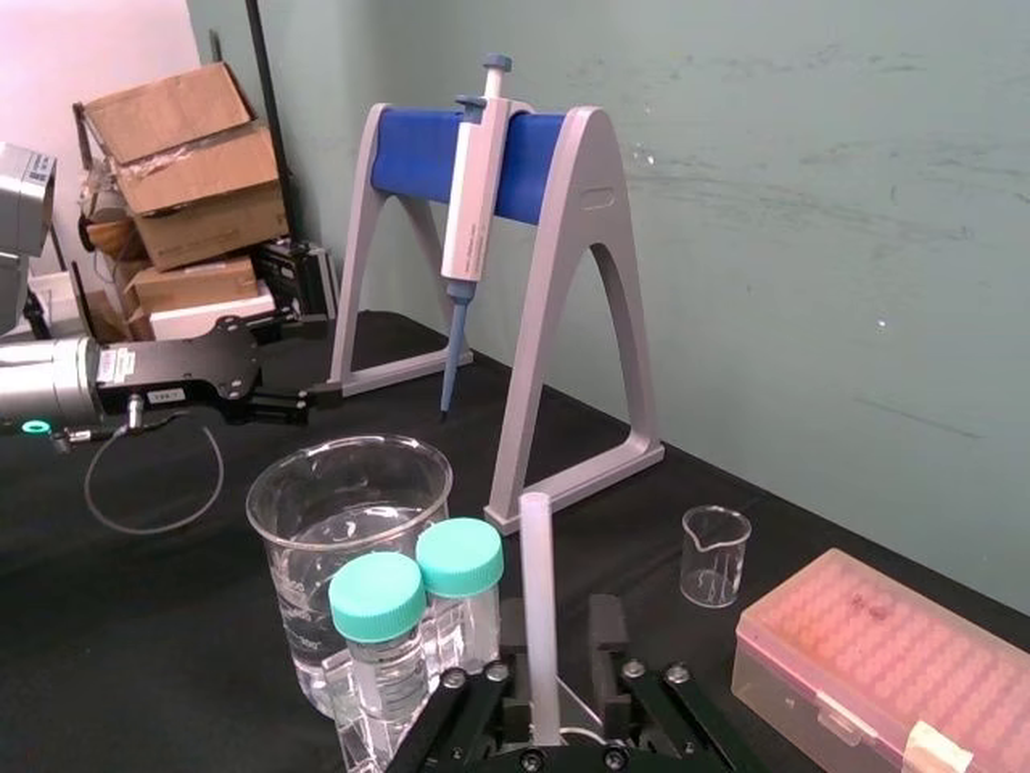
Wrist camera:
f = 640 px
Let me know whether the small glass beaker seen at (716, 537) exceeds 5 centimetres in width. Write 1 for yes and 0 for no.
0
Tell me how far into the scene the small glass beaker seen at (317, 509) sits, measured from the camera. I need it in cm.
34.2
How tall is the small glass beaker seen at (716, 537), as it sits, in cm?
4.9
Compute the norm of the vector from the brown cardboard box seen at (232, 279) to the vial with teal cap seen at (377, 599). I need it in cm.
165.5
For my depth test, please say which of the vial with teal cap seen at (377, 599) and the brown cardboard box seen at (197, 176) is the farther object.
brown cardboard box
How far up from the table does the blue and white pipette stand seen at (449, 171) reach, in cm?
26.8
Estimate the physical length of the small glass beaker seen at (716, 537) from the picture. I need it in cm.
6.1
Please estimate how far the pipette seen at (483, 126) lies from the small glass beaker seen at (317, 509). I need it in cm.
25.8
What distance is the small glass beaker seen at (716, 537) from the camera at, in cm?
38.7
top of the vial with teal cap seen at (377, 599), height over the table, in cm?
12.3
